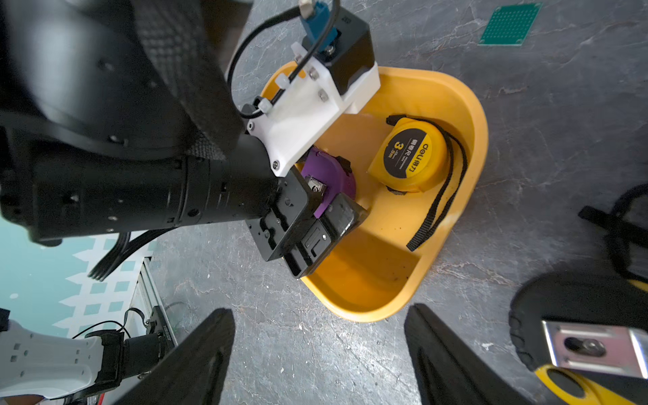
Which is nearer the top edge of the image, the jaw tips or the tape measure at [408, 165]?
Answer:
the tape measure at [408, 165]
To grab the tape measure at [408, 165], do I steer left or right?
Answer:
right
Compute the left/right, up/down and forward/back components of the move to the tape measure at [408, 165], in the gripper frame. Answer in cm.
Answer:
7.0 centimetres right; 2.8 centimetres up; 11.0 centimetres forward
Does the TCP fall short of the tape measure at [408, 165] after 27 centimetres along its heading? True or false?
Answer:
false
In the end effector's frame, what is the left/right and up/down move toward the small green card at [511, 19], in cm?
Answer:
15.0 centimetres right; 12.5 centimetres up
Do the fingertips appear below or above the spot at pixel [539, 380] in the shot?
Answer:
above
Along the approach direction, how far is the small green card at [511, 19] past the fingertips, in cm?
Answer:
about 15.6 centimetres
